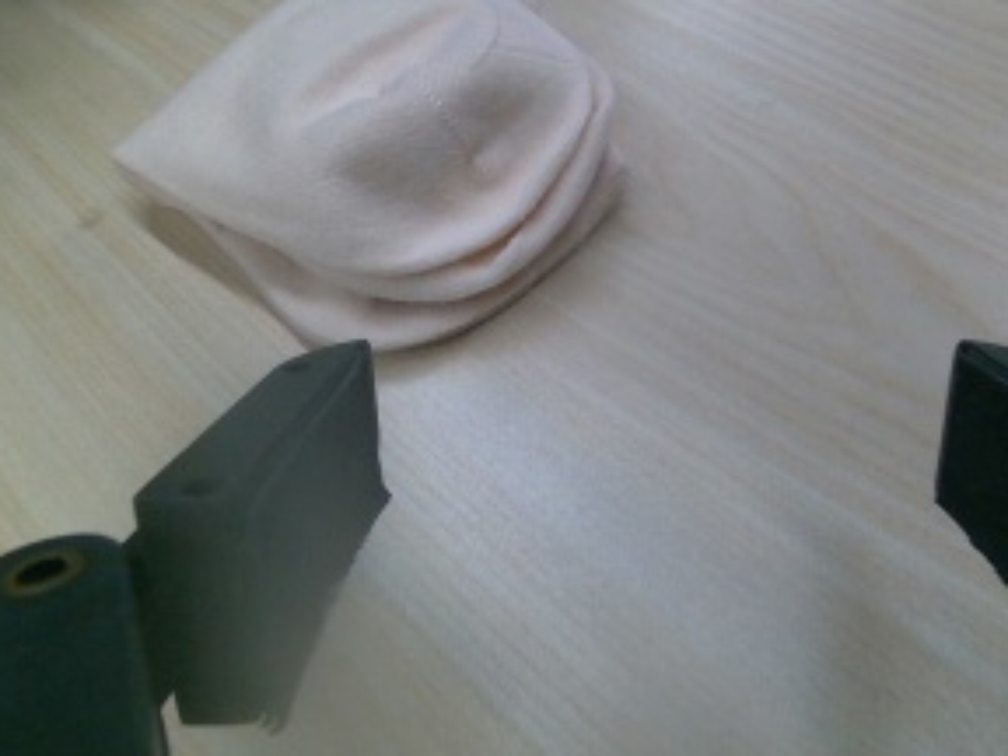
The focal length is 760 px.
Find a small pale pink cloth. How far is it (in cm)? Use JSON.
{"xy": [379, 152], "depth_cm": 13.6}
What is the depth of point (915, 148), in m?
0.18
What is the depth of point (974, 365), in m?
0.09
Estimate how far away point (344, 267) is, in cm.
13.9
